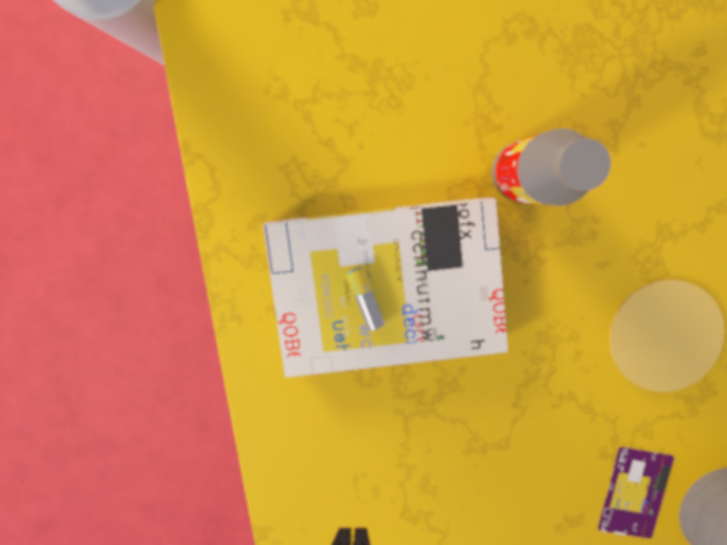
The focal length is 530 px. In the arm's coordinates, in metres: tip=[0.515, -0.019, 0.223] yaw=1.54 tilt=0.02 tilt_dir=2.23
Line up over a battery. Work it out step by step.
Battery: pixel (365, 298)
Going straight down, the gripper lands at: (371, 309)
Error right in the picture ~ -0.004 m
Error up in the picture ~ 0.009 m
Picture right, in the arm's axes = (cos(yaw), sin(yaw)) = (cos(1.54), sin(1.54)) = (0.031, 1.000)
Picture up, in the arm's axes = (-sin(yaw), cos(yaw)) = (-1.000, 0.031)
Move = error right * picture right + error up * picture up = -0.004 * (0.031, 1.000) + 0.009 * (-1.000, 0.031) = (-0.009, -0.004) m
Target = tip + move = (0.515, -0.019) + (-0.009, -0.004) = (0.506, -0.023) m
Distance to move = sqrt((-0.009)**2 + (-0.004)**2) = 0.010 m
Lined up already (within 0.02 m)? 0.010 < 0.02, so yes
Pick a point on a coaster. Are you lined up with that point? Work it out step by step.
Coaster: pixel (665, 335)
Going straight down, the gripper lands at: (371, 309)
Error right in the picture ~ 0.261 m
Error up in the picture ~ -0.035 m
Picture right, in the arm's axes = (cos(yaw), sin(yaw)) = (cos(1.54), sin(1.54)) = (0.031, 1.000)
Picture up, in the arm's axes = (-sin(yaw), cos(yaw)) = (-1.000, 0.031)
Move = error right * picture right + error up * picture up = 0.261 * (0.031, 1.000) + (-0.035) * (-1.000, 0.031) = (0.043, 0.260) m
Target = tip + move = (0.515, -0.019) + (0.043, 0.260) = (0.558, 0.241) m
Distance to move = sqrt(0.043**2 + 0.260**2) = 0.264 m
Lined up (within 0.02 m)? 0.264 >= 0.02, so no
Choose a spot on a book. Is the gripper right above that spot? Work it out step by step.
Book: pixel (407, 277)
Going straight down, the gripper lands at: (371, 309)
Error right in the picture ~ 0.029 m
Error up in the picture ~ 0.022 m
Picture right, in the arm's axes = (cos(yaw), sin(yaw)) = (cos(1.54), sin(1.54)) = (0.031, 1.000)
Picture up, in the arm's axes = (-sin(yaw), cos(yaw)) = (-1.000, 0.031)
Move = error right * picture right + error up * picture up = 0.029 * (0.031, 1.000) + 0.022 * (-1.000, 0.031) = (-0.021, 0.030) m
Target = tip + move = (0.515, -0.019) + (-0.021, 0.030) = (0.494, 0.011) m
Distance to move = sqrt((-0.021)**2 + 0.030**2) = 0.037 m
Lined up (within 0.02 m)? 0.037 >= 0.02, so no
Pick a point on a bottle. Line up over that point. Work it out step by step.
Bottle: pixel (551, 167)
Going straight down, the gripper lands at: (371, 309)
Error right in the picture ~ 0.114 m
Error up in the picture ~ 0.107 m
Picture right, in the arm's axes = (cos(yaw), sin(yaw)) = (cos(1.54), sin(1.54)) = (0.031, 1.000)
Picture up, in the arm's axes = (-sin(yaw), cos(yaw)) = (-1.000, 0.031)
Move = error right * picture right + error up * picture up = 0.114 * (0.031, 1.000) + 0.107 * (-1.000, 0.031) = (-0.103, 0.117) m
Target = tip + move = (0.515, -0.019) + (-0.103, 0.117) = (0.412, 0.098) m
Distance to move = sqrt((-0.103)**2 + 0.117**2) = 0.156 m
Lined up already (within 0.02 m)? 0.156 >= 0.02, so no
